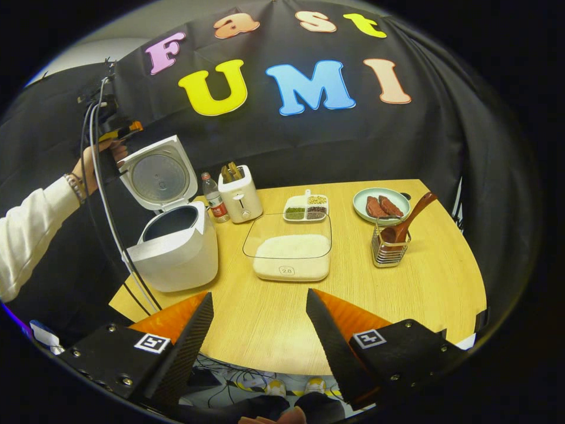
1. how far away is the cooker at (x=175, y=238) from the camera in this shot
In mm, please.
It's 360 millimeters away.
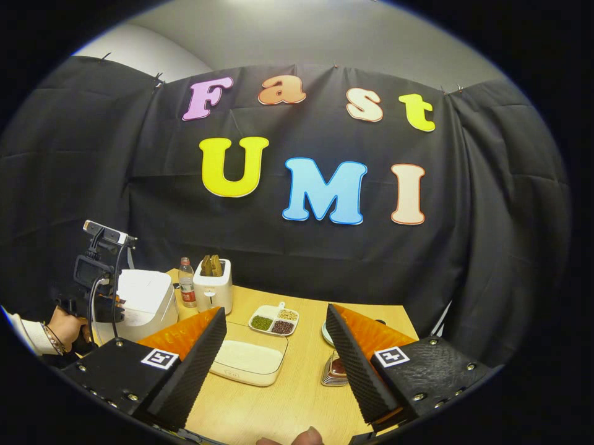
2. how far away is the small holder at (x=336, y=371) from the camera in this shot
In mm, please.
It's 299 millimeters away.
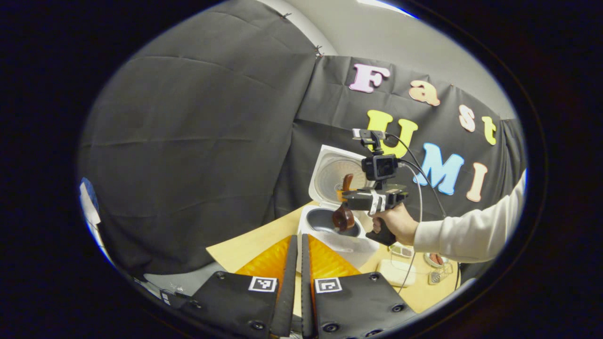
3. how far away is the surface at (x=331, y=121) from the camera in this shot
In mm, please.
It's 1036 millimeters away.
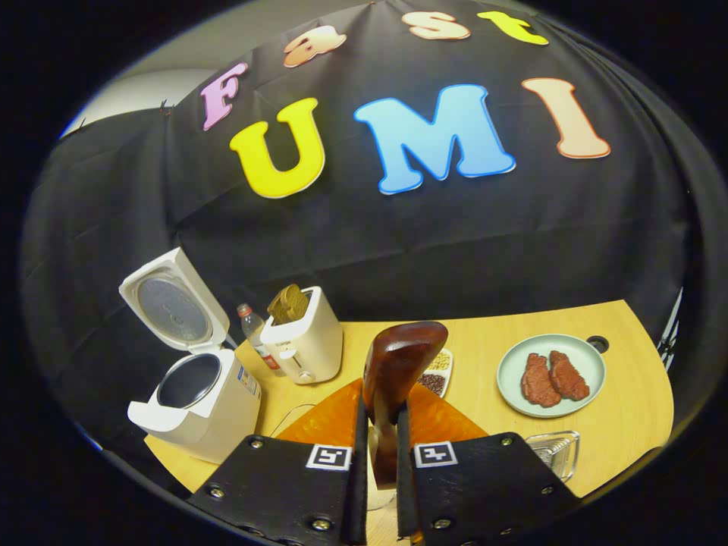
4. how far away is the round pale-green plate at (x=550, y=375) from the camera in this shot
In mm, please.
It's 263 millimeters away.
